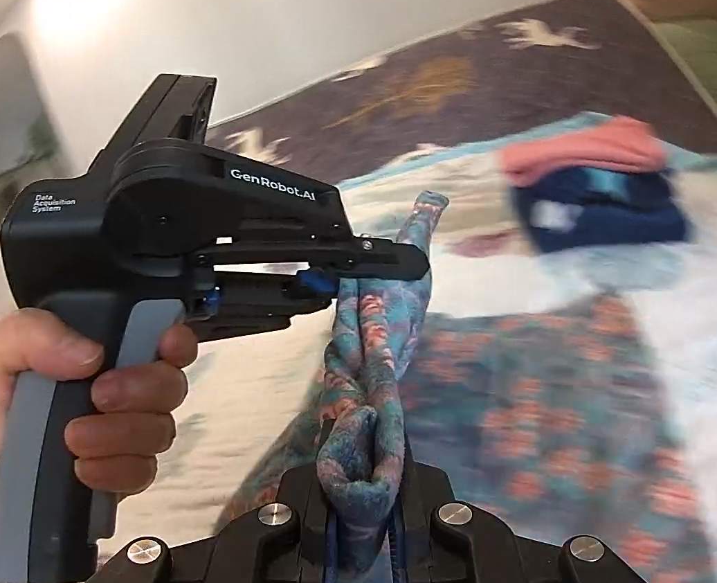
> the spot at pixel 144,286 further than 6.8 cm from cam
Yes
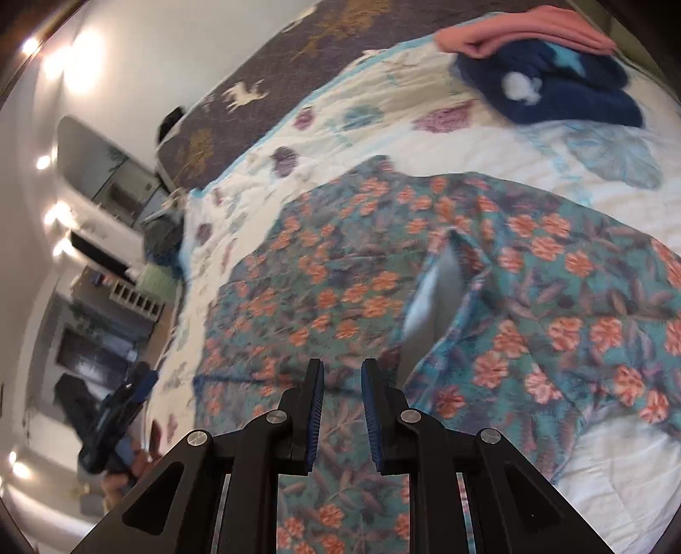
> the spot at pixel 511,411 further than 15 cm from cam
No
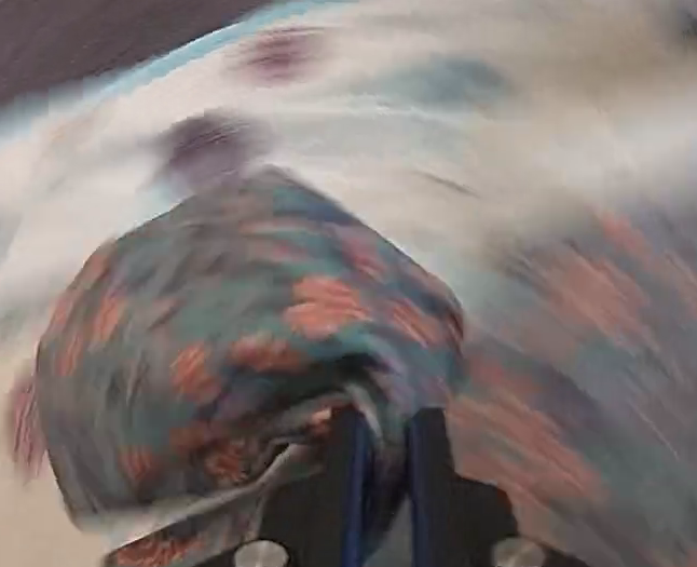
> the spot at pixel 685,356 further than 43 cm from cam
No
